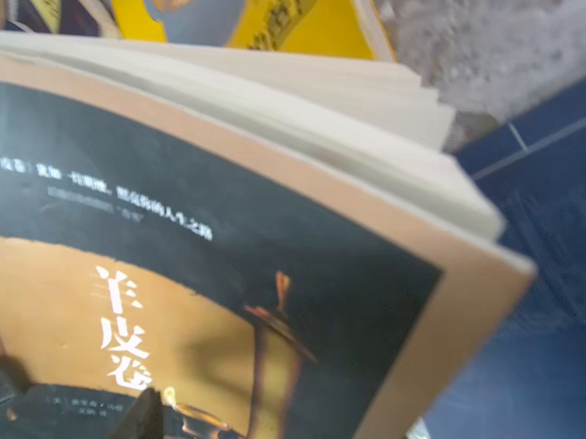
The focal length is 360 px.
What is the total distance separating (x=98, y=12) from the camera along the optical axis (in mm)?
242

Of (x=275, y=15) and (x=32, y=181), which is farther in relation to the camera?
(x=275, y=15)

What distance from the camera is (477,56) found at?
0.438ft

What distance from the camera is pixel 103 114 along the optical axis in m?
0.064

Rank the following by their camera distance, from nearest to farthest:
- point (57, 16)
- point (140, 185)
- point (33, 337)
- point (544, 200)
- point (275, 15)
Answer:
point (140, 185)
point (33, 337)
point (544, 200)
point (275, 15)
point (57, 16)

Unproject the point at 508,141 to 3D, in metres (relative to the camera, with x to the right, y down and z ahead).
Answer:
(0.070, -0.024, 0.124)

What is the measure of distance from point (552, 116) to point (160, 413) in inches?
5.49

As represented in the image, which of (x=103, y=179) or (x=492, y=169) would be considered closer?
(x=103, y=179)

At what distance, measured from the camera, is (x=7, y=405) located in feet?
0.370

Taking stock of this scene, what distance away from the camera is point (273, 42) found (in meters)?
0.160

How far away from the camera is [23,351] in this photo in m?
0.102

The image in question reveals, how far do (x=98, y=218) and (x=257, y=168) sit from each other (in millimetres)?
41

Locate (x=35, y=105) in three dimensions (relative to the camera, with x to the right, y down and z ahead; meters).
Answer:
(-0.051, -0.021, 0.066)

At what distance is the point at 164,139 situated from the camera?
0.064 m

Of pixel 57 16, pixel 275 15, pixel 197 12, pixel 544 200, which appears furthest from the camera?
pixel 57 16

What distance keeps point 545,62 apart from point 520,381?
0.098 metres

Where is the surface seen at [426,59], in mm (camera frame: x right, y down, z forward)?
(51, -58, 142)

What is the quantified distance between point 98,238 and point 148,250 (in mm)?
13

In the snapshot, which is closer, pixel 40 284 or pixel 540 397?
pixel 40 284

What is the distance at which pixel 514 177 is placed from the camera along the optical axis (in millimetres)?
123

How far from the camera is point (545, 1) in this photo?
122 millimetres

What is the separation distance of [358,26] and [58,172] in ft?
0.376

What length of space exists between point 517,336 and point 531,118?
6.6 cm
